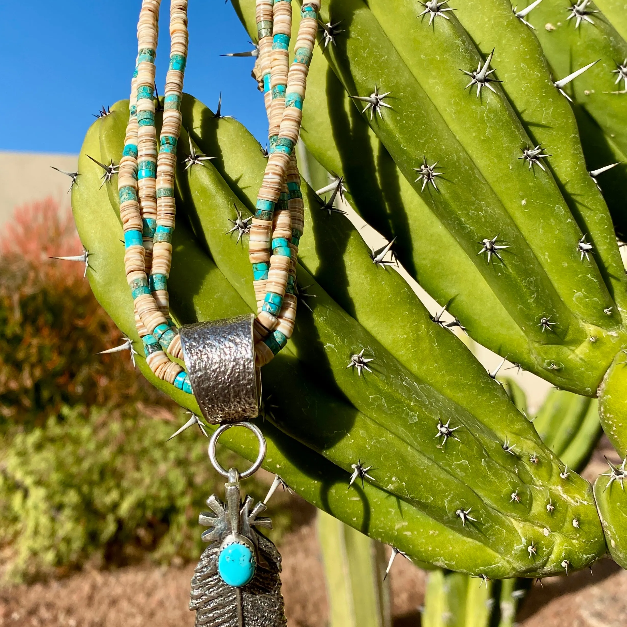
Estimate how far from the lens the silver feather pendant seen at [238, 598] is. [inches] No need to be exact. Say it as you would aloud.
Twelve inches
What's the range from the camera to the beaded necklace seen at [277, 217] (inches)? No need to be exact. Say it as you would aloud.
Thirteen inches
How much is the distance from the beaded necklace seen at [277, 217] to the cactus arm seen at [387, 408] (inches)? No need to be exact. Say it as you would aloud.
Three inches
